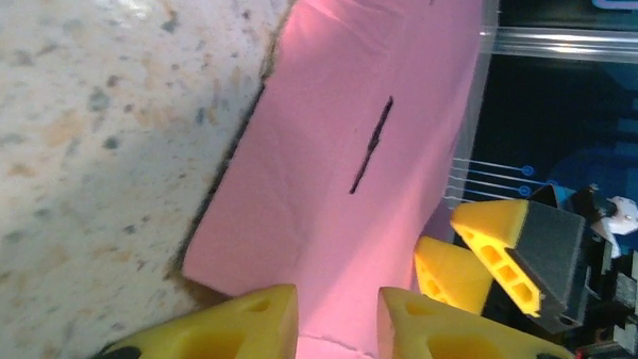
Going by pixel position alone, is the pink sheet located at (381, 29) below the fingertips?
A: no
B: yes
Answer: A
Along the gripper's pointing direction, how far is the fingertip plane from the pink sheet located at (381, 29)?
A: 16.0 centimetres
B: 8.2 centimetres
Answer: B
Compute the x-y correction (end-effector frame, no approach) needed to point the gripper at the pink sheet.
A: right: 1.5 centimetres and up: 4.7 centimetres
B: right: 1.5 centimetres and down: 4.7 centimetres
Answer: A
